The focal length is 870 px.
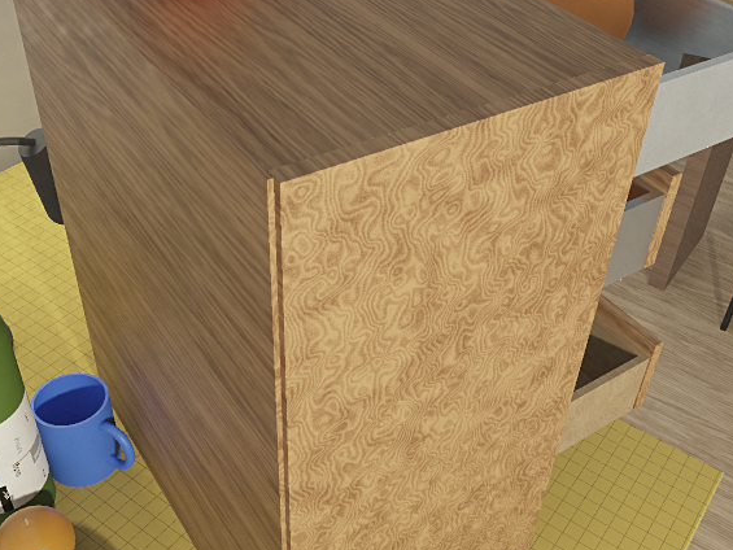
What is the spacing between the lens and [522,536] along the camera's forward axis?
839mm

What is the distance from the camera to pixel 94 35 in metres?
0.570

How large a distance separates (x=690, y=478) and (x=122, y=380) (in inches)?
24.74

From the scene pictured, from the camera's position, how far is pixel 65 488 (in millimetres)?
926

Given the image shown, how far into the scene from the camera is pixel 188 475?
785 mm

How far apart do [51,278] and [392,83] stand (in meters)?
0.824

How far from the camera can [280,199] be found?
0.413 m

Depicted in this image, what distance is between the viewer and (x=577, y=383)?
2.946ft

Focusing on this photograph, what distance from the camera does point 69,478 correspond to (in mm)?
918

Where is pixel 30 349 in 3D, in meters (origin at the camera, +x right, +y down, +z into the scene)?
(-0.407, 0.090, 1.079)

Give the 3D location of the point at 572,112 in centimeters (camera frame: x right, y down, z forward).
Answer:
(12.2, -9.6, 50.3)

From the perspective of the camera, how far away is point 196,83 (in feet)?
1.571

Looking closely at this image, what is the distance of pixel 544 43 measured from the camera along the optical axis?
0.541 meters

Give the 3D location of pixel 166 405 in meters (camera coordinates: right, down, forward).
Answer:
(-0.173, 0.113, 0.764)
